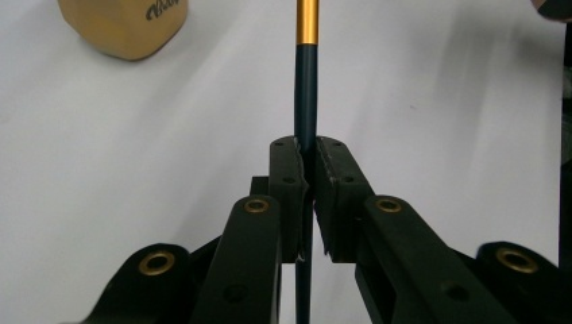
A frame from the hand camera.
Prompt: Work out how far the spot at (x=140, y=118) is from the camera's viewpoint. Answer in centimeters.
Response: 19.0 cm

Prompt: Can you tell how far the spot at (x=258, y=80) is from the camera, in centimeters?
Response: 21.6 cm

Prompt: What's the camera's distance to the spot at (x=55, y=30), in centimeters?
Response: 20.7 cm

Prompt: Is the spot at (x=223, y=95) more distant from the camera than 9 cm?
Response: yes

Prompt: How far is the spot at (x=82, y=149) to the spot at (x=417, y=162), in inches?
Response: 8.6 in

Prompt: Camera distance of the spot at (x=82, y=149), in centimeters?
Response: 17.7 cm

